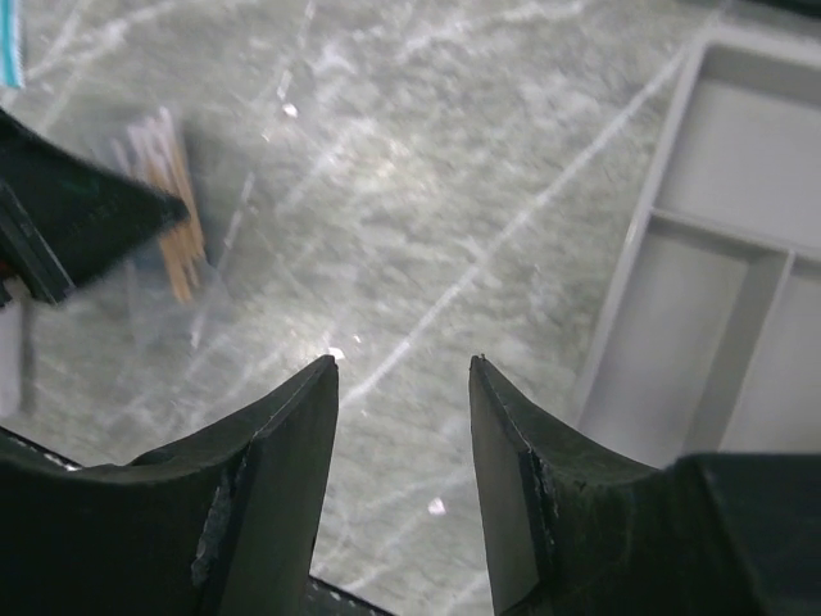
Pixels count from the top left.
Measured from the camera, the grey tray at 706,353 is 26.6 centimetres away.
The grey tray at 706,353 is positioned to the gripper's right.
